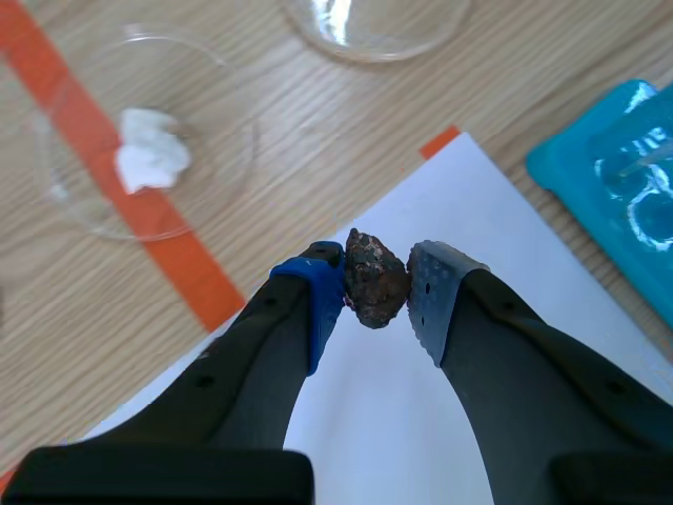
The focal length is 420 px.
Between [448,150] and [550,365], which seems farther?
[448,150]

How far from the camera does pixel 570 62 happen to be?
0.183 metres

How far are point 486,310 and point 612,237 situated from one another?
0.308 ft

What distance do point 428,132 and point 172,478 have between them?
163 millimetres

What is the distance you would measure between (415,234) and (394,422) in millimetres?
76

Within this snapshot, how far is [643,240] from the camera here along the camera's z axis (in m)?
0.156

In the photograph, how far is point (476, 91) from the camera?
0.593ft

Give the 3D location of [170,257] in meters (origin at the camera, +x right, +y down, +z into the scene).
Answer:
(-0.070, -0.001, 0.171)

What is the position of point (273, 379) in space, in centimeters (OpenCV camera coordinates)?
(-1.5, 2.7, 9.5)

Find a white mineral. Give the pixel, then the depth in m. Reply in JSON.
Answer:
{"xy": [149, 158], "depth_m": 0.162}

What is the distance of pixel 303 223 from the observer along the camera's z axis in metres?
0.173

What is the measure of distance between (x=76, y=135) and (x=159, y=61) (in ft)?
0.159

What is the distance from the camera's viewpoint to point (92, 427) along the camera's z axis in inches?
6.37

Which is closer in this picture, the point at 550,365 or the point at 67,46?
the point at 550,365

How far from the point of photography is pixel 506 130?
0.178m

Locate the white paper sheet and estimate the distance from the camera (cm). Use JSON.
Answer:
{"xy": [422, 410], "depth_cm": 16.3}

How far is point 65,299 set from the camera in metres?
0.168

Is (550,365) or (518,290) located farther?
(518,290)

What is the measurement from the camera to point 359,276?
0.139 m
